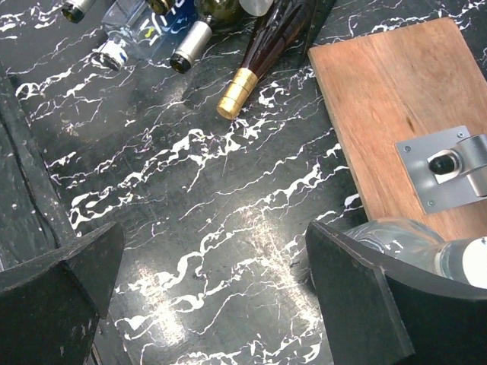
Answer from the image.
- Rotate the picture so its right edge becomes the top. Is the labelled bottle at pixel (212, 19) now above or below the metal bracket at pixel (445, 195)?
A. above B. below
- B
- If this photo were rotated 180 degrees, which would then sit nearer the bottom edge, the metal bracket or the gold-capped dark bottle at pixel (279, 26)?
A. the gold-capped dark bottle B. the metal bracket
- A
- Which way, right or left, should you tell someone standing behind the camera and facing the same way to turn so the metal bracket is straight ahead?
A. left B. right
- B
